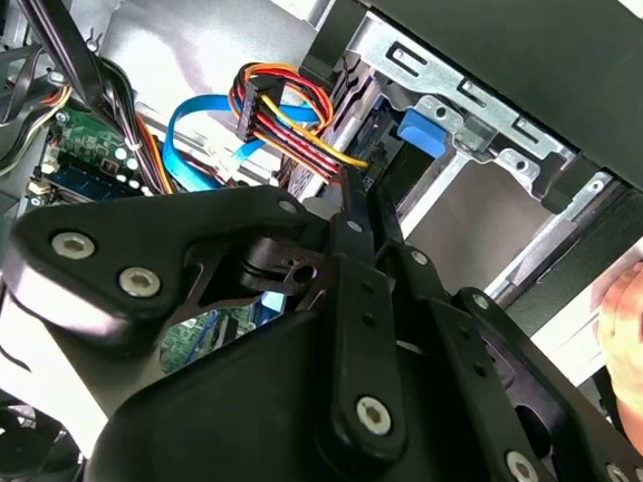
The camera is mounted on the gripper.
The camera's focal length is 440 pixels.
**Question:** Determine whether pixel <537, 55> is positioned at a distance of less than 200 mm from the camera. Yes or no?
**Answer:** Yes.

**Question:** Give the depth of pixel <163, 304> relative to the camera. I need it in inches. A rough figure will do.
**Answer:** The camera is 3 in from pixel <163, 304>.

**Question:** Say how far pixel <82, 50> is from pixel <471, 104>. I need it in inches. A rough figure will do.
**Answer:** Around 6 in.

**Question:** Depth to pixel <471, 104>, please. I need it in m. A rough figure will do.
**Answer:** Looks like 0.13 m.

